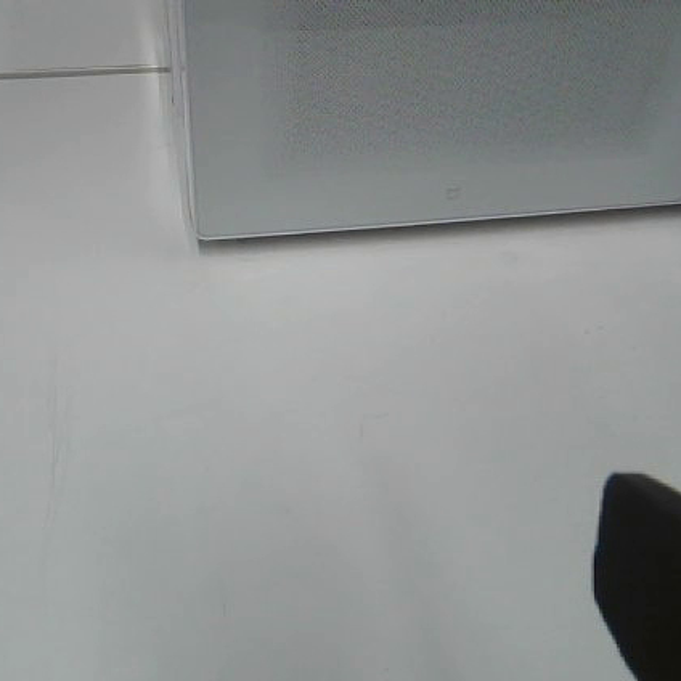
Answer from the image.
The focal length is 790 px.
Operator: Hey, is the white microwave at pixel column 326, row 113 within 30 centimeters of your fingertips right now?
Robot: No.
